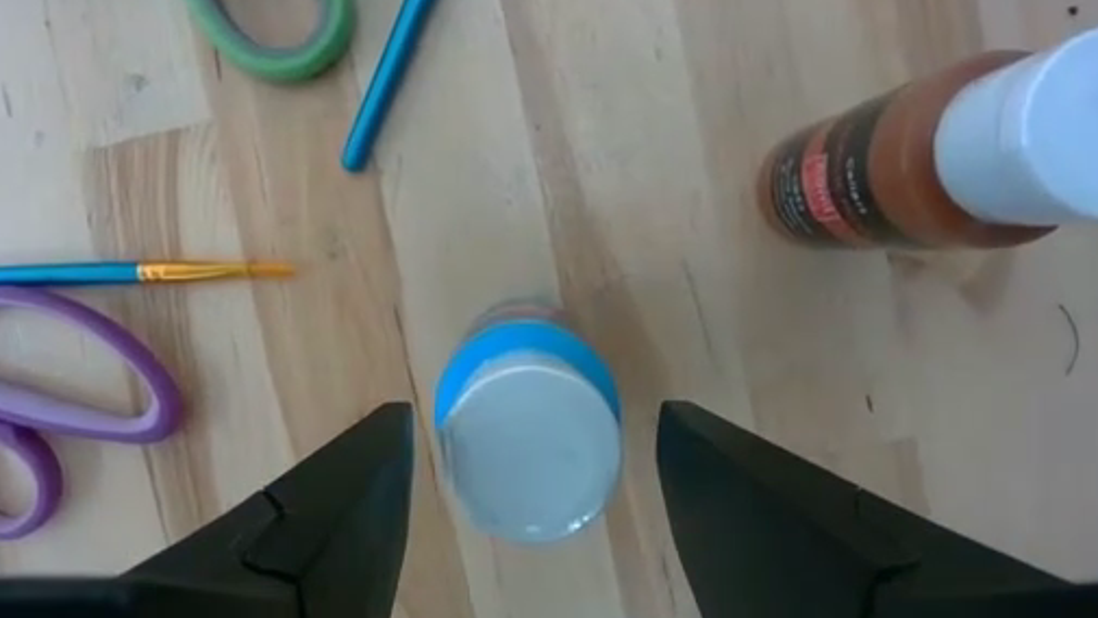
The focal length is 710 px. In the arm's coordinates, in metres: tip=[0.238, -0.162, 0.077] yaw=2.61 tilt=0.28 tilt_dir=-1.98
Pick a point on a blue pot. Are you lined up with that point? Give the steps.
Blue pot: at (527, 423)
Spot straight below the gripper: (540, 427)
Offset right in the image ≈ -0.002 m
Offset up in the image ≈ 0.003 m
Image right, in the arm's axes = (cos(yaw), sin(yaw)) = (cos(2.61), sin(2.61)) = (-0.862, 0.507)
Image up, in the arm's axes = (-sin(yaw), cos(yaw)) = (-0.507, -0.862)
Move = offset right × image right + offset up × image up = -0.002 × (-0.862, 0.507) + 0.003 × (-0.507, -0.862) = (0.000, -0.004) m
New position = tip + move = (0.238, -0.162) + (0.000, -0.004) = (0.238, -0.166) m
Distance to move = √(0.000² + (-0.004)²) = 0.004 m
Lined up (within 0.02 m)? 0.004 < 0.02, so yes
